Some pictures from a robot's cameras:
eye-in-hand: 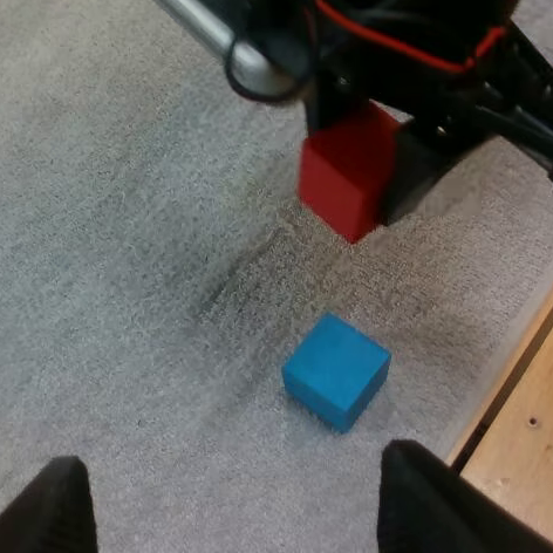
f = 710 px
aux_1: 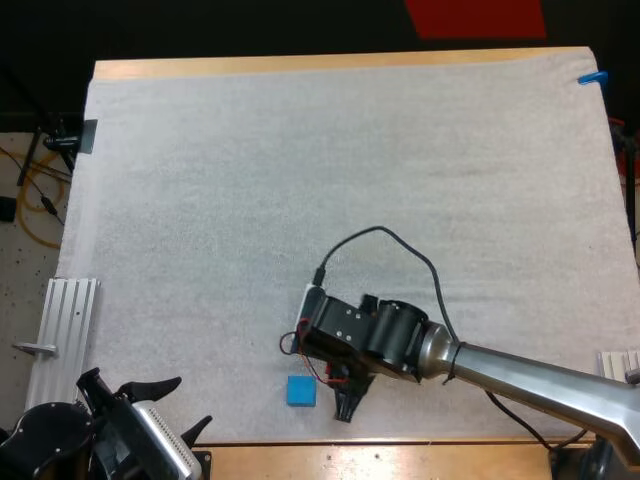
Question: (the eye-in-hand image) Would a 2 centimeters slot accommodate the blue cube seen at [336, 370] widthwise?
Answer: no

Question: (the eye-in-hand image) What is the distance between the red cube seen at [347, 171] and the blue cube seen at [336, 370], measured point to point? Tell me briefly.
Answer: My estimate is 10.6 centimeters.

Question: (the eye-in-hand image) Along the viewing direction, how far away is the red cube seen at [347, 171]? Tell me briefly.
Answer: I'd estimate 30.4 centimeters.

